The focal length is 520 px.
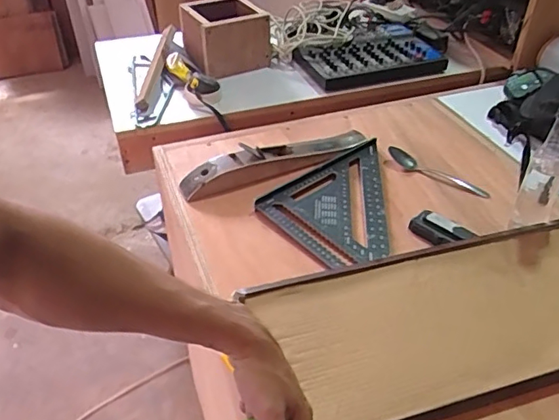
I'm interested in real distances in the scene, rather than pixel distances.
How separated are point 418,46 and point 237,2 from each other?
0.460m

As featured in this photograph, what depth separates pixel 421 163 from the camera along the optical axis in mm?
996

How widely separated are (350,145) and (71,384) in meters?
1.071

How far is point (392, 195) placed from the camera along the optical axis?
0.916 metres

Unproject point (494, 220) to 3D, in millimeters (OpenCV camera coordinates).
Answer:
(348, 16, 834)

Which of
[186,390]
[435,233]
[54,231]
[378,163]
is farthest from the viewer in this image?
[186,390]

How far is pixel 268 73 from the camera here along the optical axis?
4.037 ft

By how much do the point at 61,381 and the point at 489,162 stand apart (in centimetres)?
128.0

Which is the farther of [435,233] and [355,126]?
[355,126]

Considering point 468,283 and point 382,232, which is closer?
point 468,283

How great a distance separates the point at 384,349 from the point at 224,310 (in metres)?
0.245

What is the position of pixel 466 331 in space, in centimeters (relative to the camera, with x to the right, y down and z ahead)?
(23.4, 15.2, 64.7)

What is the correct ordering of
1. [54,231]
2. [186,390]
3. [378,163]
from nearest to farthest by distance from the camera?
[54,231]
[378,163]
[186,390]

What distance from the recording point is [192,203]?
34.41 inches

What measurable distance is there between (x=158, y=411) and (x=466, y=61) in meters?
1.243

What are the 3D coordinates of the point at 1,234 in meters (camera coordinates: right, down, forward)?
(-0.205, 0.018, 0.387)

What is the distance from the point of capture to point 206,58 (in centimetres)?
116.1

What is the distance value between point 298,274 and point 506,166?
19.61 inches

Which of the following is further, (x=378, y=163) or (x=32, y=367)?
(x=32, y=367)

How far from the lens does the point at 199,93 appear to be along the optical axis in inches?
43.80

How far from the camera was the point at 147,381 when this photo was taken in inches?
58.78

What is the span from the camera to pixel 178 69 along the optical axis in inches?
47.85

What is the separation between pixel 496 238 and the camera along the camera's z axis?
771mm
